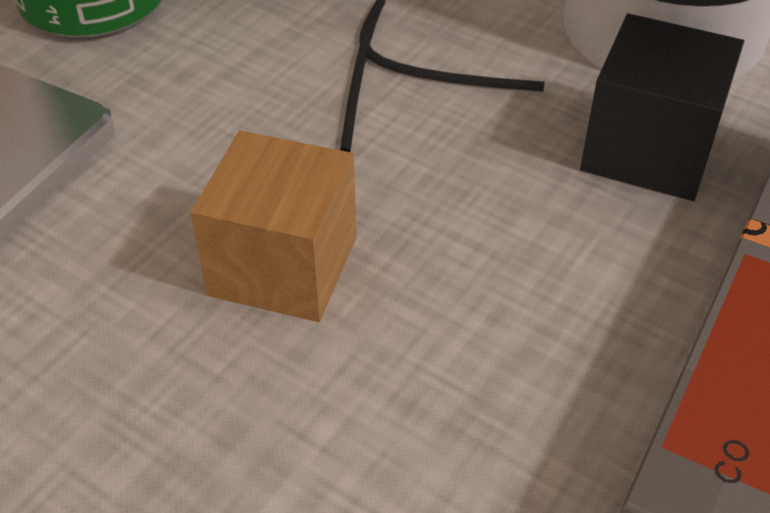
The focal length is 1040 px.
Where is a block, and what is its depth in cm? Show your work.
Pixel: (659, 105)
Edges: (636, 185), (680, 25)
Size in the image = sqrt((680 - 636)^2 + (185 - 25)^2) = 166 px
Real size: about 6.1 cm
Depth = focal length * real size / size in the image = 1040 * 6.1 / 166 = 38.2 cm
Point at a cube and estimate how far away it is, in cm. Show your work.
Pixel: (277, 224)
Edges: (254, 306), (293, 141)
Size in the image = sqrt((293 - 254)^2 + (306 - 141)^2) = 170 px
Real size: about 5.7 cm
Depth = focal length * real size / size in the image = 1040 * 5.7 / 170 = 34.9 cm
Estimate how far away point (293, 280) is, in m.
0.333
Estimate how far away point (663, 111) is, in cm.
36.0
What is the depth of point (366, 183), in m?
0.390
